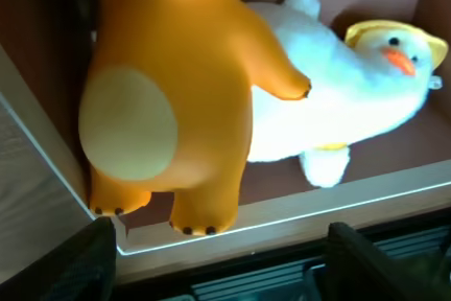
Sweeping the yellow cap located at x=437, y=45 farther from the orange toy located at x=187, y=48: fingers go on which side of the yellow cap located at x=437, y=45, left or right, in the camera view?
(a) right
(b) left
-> b
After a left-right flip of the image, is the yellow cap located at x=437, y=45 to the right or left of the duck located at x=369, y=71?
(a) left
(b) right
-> a
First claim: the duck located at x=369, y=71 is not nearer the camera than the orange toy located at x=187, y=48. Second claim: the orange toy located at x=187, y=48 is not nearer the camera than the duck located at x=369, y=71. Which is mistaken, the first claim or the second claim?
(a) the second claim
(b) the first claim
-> a
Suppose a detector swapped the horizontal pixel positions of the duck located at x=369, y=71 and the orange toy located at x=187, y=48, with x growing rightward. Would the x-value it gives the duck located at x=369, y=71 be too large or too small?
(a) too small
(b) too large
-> a
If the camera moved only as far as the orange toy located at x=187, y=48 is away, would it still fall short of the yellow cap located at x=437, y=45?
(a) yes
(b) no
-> a
